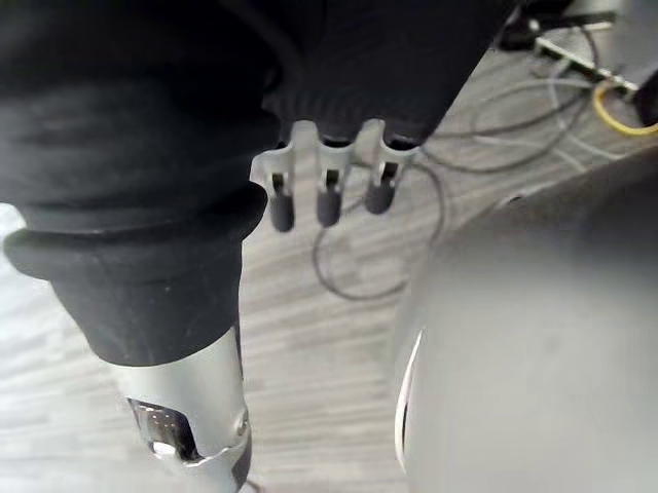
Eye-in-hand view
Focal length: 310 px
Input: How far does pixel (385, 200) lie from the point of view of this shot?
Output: about 16.2 cm
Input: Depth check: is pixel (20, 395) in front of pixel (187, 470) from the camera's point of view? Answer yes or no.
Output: no
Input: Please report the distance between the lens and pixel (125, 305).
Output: about 5.7 cm
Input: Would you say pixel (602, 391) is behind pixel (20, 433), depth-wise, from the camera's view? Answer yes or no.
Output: no
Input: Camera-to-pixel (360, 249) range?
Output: about 62.9 cm
